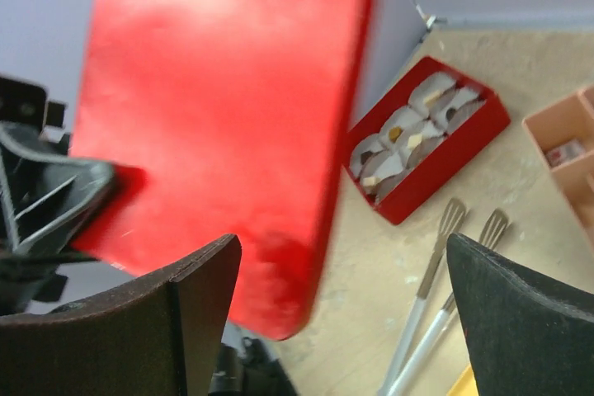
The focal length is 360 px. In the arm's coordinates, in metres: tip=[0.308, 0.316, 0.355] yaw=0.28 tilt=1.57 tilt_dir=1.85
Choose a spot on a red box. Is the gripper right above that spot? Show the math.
Red box: at (459, 148)
Spot straight below the gripper: (342, 240)
Offset right in the image ≈ -0.018 m (measured in the arm's xy plane; from this camera angle, the point appears right of the landing spot)
Offset up in the image ≈ 0.312 m
Image right, in the arm's axes = (cos(yaw), sin(yaw)) = (cos(0.28), sin(0.28)) = (0.961, 0.276)
Image up, in the arm's axes = (-sin(yaw), cos(yaw)) = (-0.276, 0.961)
Move = offset right * image right + offset up * image up = -0.018 * (0.961, 0.276) + 0.312 * (-0.276, 0.961) = (-0.103, 0.295) m
New position = tip + move = (0.308, 0.316) + (-0.103, 0.295) = (0.205, 0.611) m
Distance to move = sqrt((-0.103)^2 + 0.295^2) = 0.312 m
Lined up (within 0.02 m)? 0.312 >= 0.02, so no
